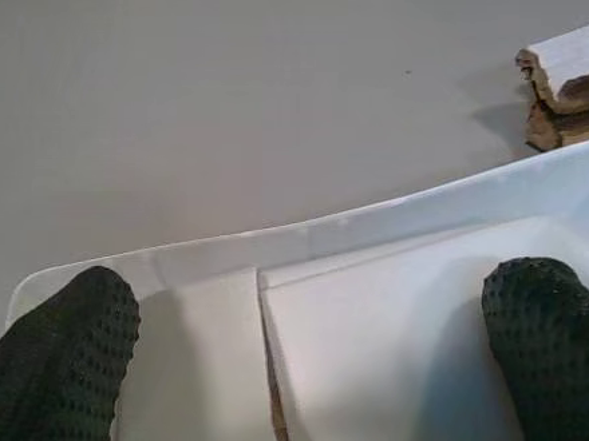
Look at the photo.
Input: What's the straight distance from the point at column 324, row 187 over to the point at column 552, row 98? (Unit: inches) Number only.
Output: 3
Input: Check whether the distance from the camera to the point at column 552, row 98 is below 10 in. True or false?
Output: True
Input: What is the distance between the camera and the point at column 489, row 329? (Unit: inches) Number only.
Output: 4
Input: Is the point at column 586, row 44 nearer the camera than the point at column 446, row 337, or is it the reverse?
Output: point at column 446, row 337
Input: What's the distance from my viewpoint to the point at column 554, row 434? (Unit: inches) Number only.
Output: 3
Input: How far is the point at column 324, row 187 from me, looking through this camera? (Unit: inches) Number only.
Output: 7
Input: The point at column 161, row 393 is how far from the camera? (Unit: inches) Number only.
Output: 4
